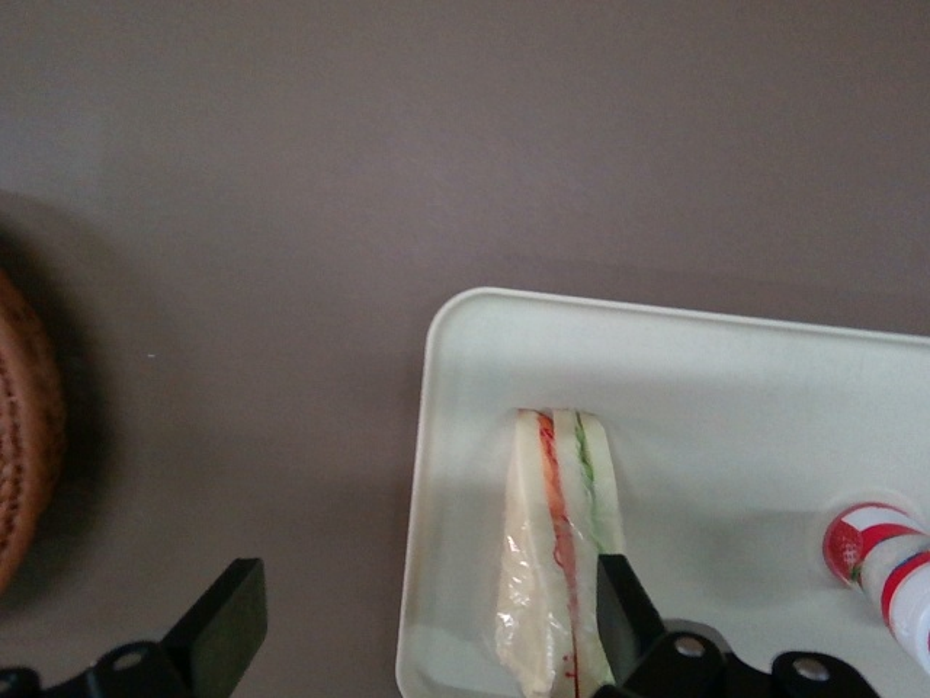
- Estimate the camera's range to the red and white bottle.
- 27.0 cm
